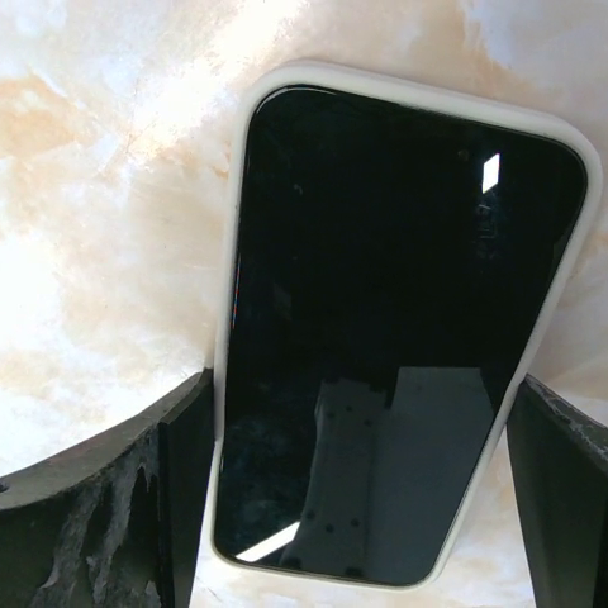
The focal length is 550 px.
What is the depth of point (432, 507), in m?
0.162
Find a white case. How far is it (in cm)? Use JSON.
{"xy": [300, 72], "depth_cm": 10.9}
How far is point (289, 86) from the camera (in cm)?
10.9
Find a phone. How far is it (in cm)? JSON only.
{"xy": [416, 190], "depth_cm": 11.6}
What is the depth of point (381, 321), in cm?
13.1
